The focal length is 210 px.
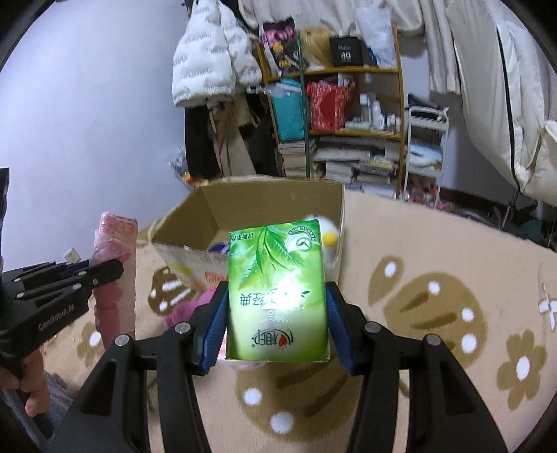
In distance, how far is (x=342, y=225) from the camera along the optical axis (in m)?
0.219

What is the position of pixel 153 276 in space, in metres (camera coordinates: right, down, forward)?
(-0.235, 0.086, 0.353)

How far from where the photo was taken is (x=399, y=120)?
815mm

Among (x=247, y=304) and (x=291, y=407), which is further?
(x=291, y=407)

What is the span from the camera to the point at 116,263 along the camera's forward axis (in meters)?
0.152

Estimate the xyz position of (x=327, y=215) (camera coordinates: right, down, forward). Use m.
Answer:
(0.076, -0.023, 0.318)

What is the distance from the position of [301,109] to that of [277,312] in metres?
1.048

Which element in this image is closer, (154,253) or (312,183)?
(312,183)

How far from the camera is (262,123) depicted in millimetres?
1174

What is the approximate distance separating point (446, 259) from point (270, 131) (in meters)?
1.170

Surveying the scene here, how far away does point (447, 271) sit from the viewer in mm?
254

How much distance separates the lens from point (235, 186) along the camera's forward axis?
13.19 inches

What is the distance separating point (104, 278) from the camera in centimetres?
13.5

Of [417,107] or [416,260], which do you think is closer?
[416,260]

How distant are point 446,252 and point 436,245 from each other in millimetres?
23

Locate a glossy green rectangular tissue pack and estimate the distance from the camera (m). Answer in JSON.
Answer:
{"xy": [279, 296], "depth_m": 0.099}

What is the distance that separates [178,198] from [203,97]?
2.441 ft

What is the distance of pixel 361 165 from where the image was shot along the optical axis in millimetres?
1011
